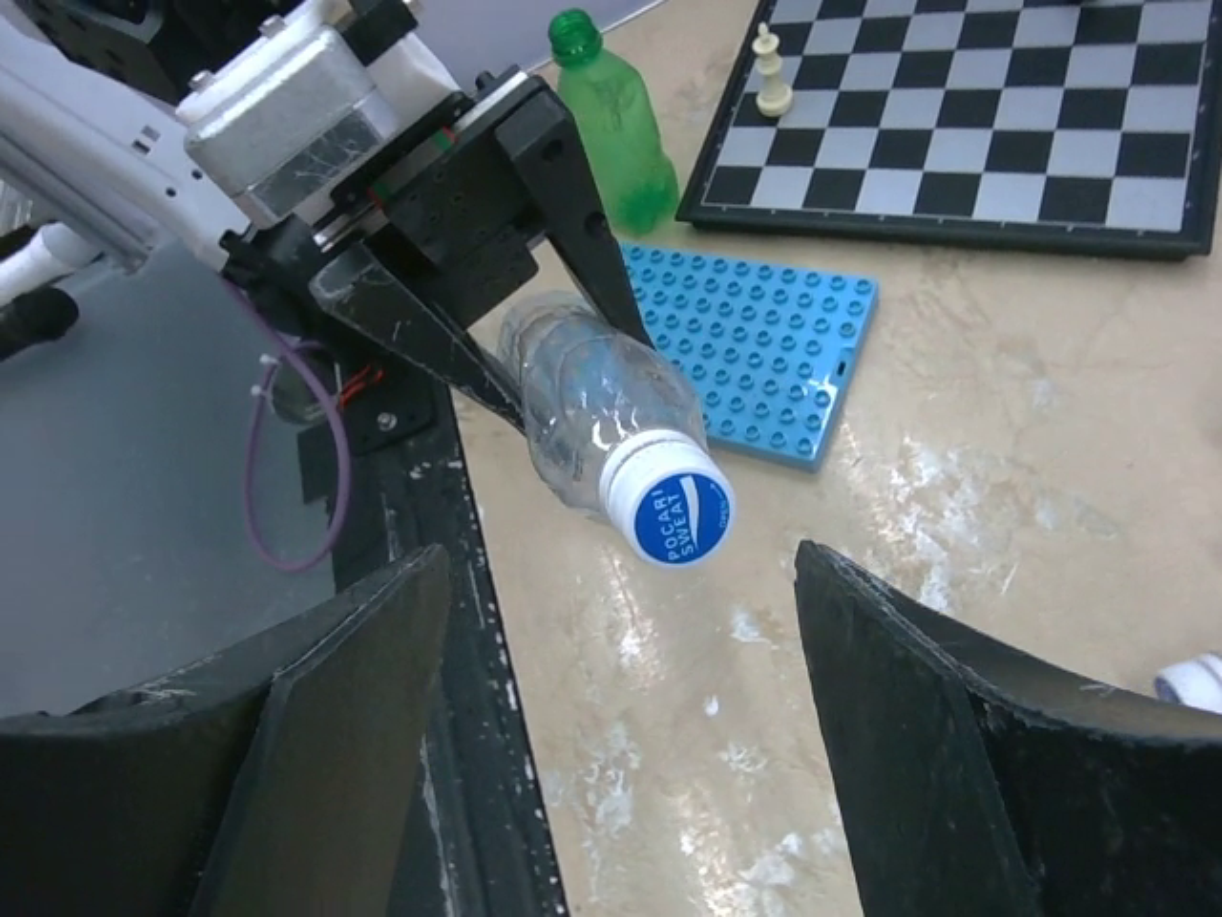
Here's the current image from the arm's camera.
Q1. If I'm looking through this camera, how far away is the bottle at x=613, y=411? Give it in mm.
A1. That's 212 millimeters.

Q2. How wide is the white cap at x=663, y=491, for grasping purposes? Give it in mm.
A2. Somewhere near 36 millimeters.

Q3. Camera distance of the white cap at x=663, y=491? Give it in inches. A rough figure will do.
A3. 7 inches or so.

